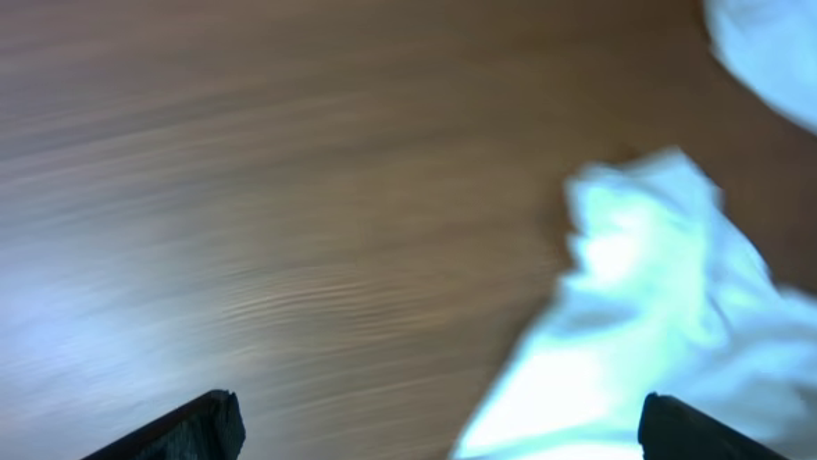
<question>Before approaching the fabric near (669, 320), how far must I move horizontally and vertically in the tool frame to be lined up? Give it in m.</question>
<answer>0.13 meters to the right; 0.07 meters down</answer>
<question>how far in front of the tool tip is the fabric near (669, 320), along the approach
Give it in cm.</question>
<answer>15 centimeters</answer>
